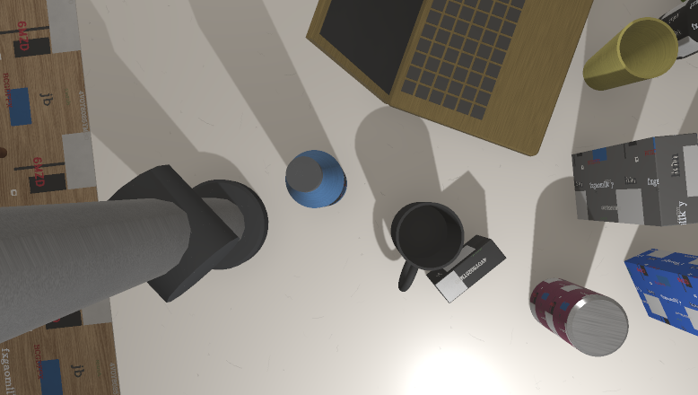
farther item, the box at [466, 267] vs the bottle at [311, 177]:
the box
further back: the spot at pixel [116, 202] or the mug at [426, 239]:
the mug at [426, 239]
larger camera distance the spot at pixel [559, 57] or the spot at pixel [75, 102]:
the spot at pixel [75, 102]
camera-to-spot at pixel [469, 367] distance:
62.9 cm
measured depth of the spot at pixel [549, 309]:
55.9 cm
